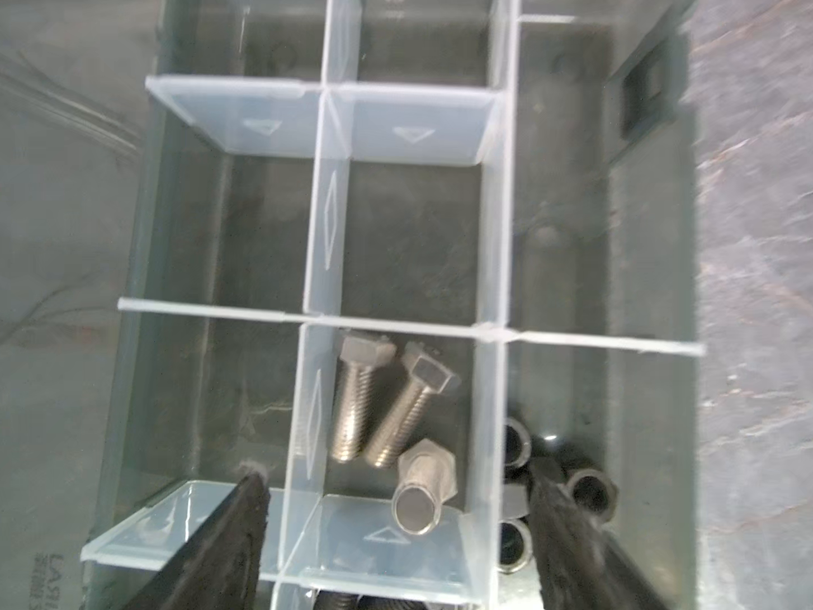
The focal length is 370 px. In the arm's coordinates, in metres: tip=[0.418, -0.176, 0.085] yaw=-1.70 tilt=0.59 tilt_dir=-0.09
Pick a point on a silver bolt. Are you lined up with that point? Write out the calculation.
Silver bolt: pixel (433, 377)
Spot straight below the gripper: (399, 430)
Error right in the image ≈ 0.014 m
Error up in the image ≈ 0.021 m
Image right, in the arm's axes = (cos(yaw), sin(yaw)) = (cos(-1.70), sin(-1.70)) = (-0.129, -0.992)
Image up, in the arm's axes = (-sin(yaw), cos(yaw)) = (0.992, -0.129)
Move = error right × image right + error up × image up = 0.014 × (-0.129, -0.992) + 0.021 × (0.992, -0.129) = (0.019, -0.017) m
Goal = tip + move = (0.418, -0.176) + (0.019, -0.017) = (0.437, -0.193) m
Distance to move = √(0.019² + (-0.017)²) = 0.025 m
Lined up (within 0.02 m)? 0.025 ≥ 0.02, so no
